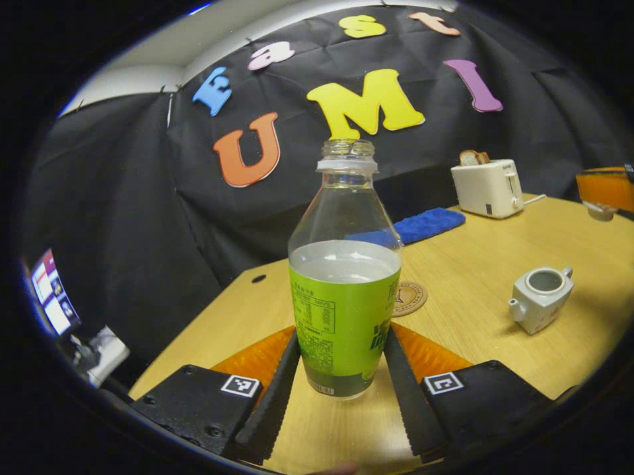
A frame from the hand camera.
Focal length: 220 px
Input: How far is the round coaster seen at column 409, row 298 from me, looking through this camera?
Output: 26.2 centimetres
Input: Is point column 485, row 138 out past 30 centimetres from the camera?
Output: Yes
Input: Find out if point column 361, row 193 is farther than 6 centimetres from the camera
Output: Yes
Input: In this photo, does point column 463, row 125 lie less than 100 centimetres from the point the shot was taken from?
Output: Yes
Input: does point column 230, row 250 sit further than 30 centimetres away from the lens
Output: Yes
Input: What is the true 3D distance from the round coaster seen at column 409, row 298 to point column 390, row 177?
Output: 43.6 centimetres
